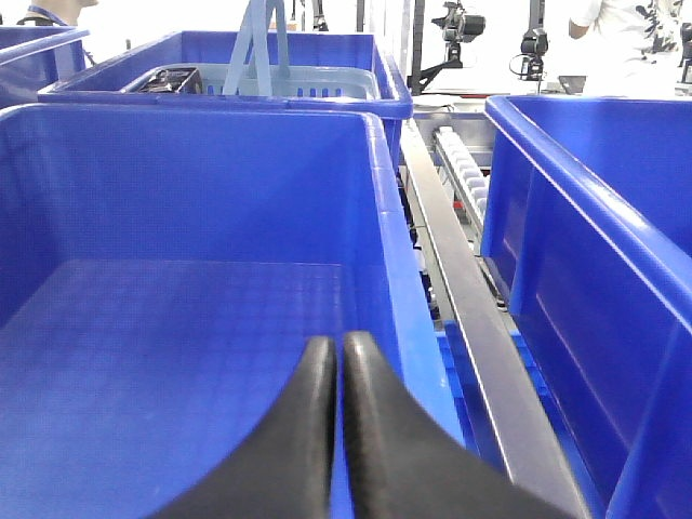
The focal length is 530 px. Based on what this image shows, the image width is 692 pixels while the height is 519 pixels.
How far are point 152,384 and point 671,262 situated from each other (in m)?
0.332

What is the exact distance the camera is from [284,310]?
469 mm

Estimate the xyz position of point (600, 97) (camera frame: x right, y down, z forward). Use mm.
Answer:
(255, -131, 507)

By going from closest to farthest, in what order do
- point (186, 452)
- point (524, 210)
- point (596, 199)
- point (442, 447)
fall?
point (442, 447)
point (596, 199)
point (186, 452)
point (524, 210)

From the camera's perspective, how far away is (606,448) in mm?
310

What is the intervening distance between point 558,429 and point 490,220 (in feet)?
0.742

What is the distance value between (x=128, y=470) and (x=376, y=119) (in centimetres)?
32.6

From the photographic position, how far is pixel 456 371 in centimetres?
40.3

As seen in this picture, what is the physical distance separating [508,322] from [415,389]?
31.5cm

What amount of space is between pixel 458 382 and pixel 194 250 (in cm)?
28.7

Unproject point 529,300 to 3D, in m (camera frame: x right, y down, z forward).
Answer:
(0.162, 0.053, 0.437)

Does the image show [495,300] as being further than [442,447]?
Yes

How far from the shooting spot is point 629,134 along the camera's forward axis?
51.4 cm

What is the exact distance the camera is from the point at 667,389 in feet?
0.803

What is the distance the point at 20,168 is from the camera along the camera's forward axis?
450 mm

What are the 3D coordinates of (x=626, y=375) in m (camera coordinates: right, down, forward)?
(0.160, 0.076, 0.291)

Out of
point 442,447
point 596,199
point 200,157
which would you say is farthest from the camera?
point 200,157

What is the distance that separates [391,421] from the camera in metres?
0.081

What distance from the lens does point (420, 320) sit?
216 millimetres

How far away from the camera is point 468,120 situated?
1027mm

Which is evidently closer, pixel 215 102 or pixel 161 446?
pixel 161 446

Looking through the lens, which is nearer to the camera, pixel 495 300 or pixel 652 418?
pixel 652 418

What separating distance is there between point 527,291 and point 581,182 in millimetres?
140
